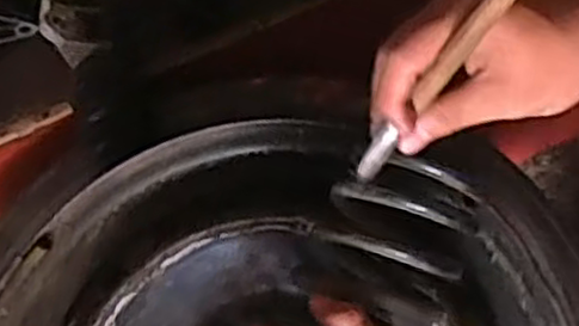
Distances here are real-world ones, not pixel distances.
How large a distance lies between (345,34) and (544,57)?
0.43 meters

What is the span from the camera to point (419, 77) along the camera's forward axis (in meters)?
0.39

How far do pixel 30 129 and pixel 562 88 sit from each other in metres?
0.54

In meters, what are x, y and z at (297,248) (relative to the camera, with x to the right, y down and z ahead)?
(0.007, 0.055, 0.556)

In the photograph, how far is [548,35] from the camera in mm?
383

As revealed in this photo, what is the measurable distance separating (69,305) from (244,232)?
0.423 ft

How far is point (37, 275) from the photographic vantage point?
0.57 metres

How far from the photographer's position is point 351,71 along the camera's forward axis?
2.622ft

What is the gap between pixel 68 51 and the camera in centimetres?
72.3

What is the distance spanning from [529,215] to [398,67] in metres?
0.36

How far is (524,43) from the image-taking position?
14.94 inches

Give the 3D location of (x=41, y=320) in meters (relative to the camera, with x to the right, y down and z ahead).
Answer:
(-0.160, 0.101, 0.582)

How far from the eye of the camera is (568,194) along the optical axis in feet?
4.58

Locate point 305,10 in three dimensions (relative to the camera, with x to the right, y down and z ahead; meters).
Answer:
(0.016, -0.148, 0.805)

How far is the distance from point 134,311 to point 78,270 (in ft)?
0.20

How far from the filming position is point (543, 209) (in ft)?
2.34

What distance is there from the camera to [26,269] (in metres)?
0.56

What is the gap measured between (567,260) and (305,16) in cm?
33.4
